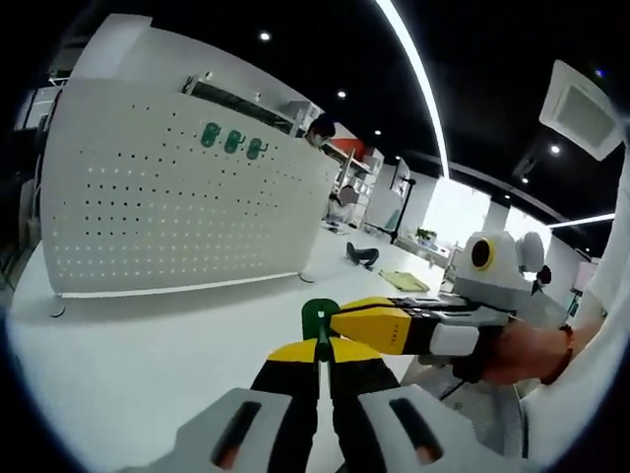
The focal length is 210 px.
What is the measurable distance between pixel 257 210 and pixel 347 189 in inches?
88.46

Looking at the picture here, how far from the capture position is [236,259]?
0.454m

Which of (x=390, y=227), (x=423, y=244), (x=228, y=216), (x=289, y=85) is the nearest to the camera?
(x=228, y=216)

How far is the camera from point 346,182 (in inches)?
163.39

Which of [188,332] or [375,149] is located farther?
[375,149]

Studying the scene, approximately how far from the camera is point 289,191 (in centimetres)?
49.9

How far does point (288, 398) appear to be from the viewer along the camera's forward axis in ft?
0.167

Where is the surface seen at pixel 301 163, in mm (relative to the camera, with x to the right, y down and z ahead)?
(-45, -192, 487)

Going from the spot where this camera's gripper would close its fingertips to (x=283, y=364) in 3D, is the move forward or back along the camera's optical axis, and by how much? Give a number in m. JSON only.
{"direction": "back", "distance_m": 0.049}

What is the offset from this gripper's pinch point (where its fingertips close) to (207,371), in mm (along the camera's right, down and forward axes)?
(-159, 136, 100)

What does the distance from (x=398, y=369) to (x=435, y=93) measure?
11.027 ft

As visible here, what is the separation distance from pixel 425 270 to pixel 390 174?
198.23 inches

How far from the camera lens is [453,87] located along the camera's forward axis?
176.1 cm

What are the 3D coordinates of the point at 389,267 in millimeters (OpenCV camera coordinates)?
(389, 147, 1115)

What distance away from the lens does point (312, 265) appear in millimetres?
778

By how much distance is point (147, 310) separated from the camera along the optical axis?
0.859 ft

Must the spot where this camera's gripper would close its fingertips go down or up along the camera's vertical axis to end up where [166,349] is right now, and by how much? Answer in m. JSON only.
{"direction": "down", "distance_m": 0.113}

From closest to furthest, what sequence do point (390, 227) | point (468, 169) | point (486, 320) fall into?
1. point (486, 320)
2. point (390, 227)
3. point (468, 169)

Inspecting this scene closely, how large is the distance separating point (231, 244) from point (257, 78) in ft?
10.136

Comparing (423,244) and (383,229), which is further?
(423,244)

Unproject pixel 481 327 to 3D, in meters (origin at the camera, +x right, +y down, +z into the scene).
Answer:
(0.105, 0.056, 0.096)

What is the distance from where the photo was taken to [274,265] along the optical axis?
1.851ft

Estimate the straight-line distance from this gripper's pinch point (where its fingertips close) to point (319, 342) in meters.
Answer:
0.015

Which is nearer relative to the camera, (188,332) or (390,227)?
(188,332)

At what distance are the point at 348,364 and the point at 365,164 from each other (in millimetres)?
5137

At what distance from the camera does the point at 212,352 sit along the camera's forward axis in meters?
0.262

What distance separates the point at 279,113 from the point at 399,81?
6.018 feet
